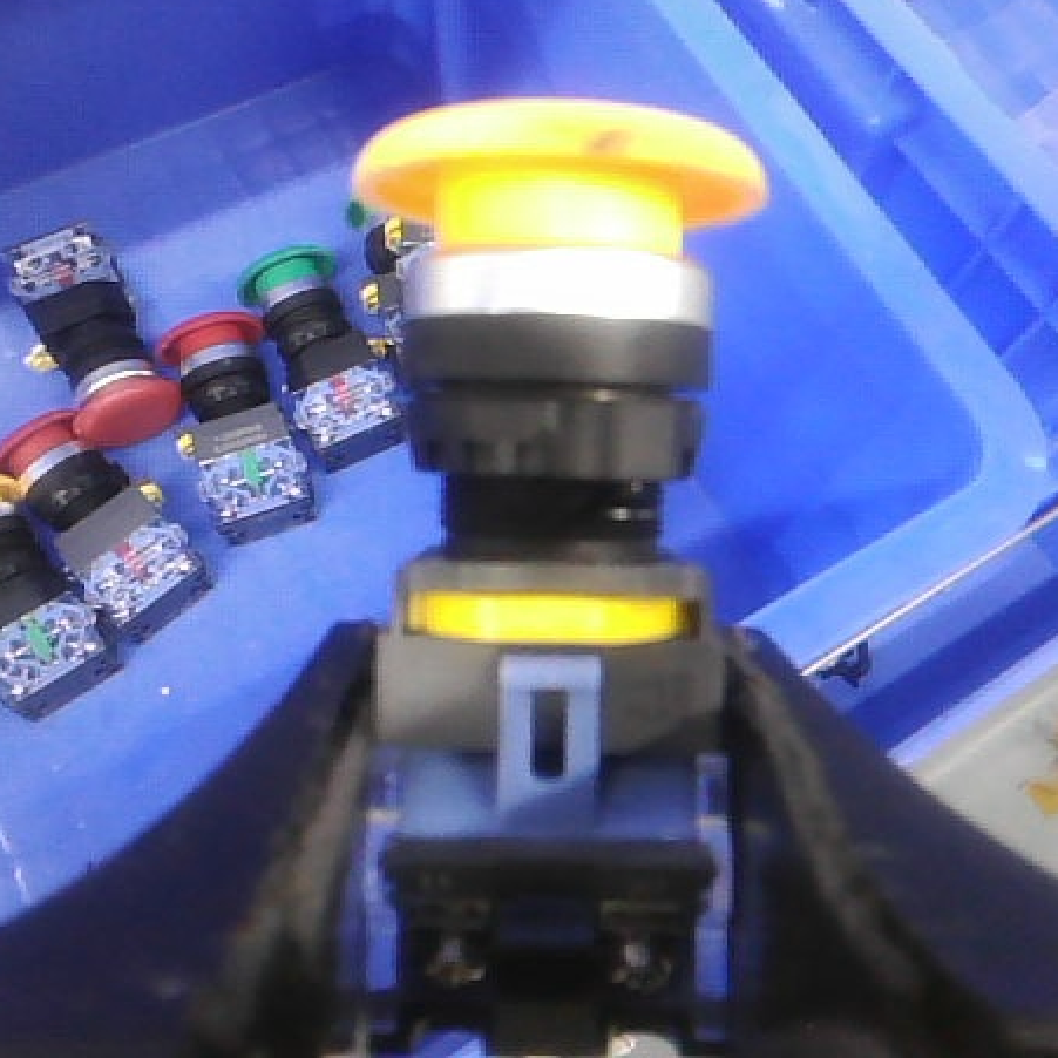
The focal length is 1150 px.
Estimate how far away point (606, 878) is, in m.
0.091
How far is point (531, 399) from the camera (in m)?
0.096
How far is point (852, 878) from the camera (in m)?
0.074
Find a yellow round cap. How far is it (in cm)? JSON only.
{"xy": [519, 172], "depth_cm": 9.8}
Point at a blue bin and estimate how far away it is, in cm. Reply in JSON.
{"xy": [179, 90], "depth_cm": 45.8}
